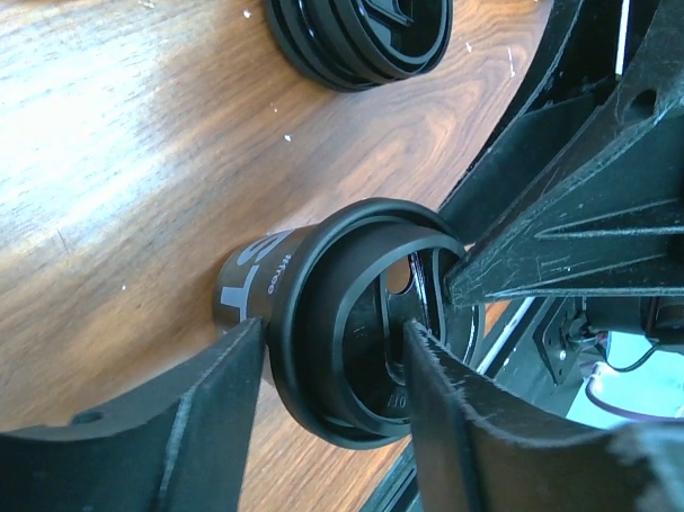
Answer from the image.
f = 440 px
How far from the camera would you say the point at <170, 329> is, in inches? 8.1 in
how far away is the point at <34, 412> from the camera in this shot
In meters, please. 0.173 m
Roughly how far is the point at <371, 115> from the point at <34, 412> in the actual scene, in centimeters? 22.9 cm
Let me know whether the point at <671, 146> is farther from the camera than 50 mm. yes
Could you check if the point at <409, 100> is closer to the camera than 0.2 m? no
